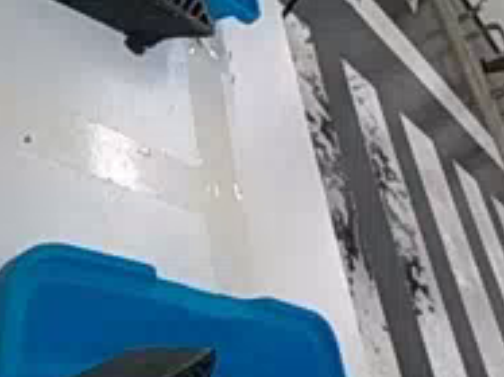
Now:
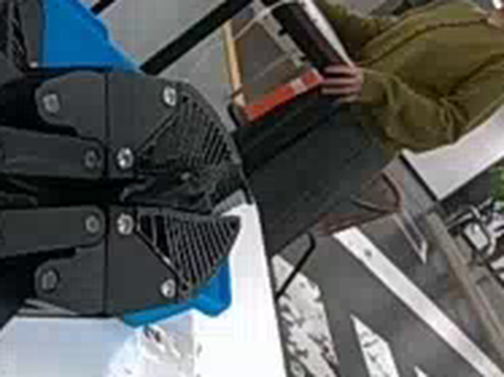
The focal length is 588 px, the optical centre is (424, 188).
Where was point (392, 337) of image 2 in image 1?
[379, 83]
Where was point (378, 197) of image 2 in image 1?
out of view
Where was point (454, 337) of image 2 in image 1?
[438, 89]
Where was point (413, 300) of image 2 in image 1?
[401, 49]
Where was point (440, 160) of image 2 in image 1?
out of view
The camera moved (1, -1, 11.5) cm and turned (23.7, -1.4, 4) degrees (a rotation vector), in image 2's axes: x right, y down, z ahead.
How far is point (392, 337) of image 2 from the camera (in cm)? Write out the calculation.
Same point in image 1: (379, 83)
Lens distortion: small
Corrected for the turn = (379, 83) rotated by (-23.7, 1.4, -4) degrees = (394, 333)
Shift in y = 333 - 337 = -4 px, too small to triangulate
Depth: about 383.9 cm
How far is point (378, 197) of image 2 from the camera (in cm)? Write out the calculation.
Same point in image 1: out of view, so can't triangulate
Depth: about 237.7 cm
